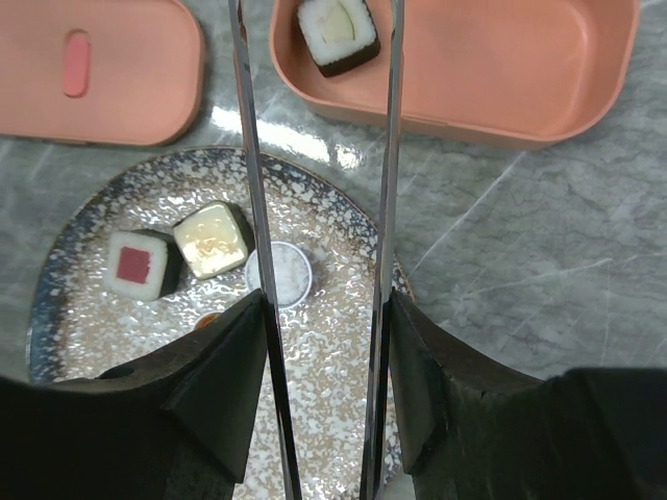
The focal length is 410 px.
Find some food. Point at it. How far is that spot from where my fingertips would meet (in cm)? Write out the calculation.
Where the fingertips would meet: pixel (326, 298), depth ~ 14.9 cm
Food: pixel (339, 30), depth ~ 23.8 cm
Forward = object depth - fingertip depth = 23.8 - 14.9 = 8.9 cm
Right of the fingertips ~ 0.4 cm
Down from the fingertips ~ -14.5 cm
Total distance = sqrt(forward**2 + right**2 + down**2) = sqrt(8.9**2 + 0.4**2 + (-14.5)**2) = 17.0 cm
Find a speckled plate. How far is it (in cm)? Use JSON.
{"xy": [87, 330], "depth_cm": 29.1}
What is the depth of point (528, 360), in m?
0.26
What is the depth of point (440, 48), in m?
0.25
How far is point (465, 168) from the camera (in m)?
0.26
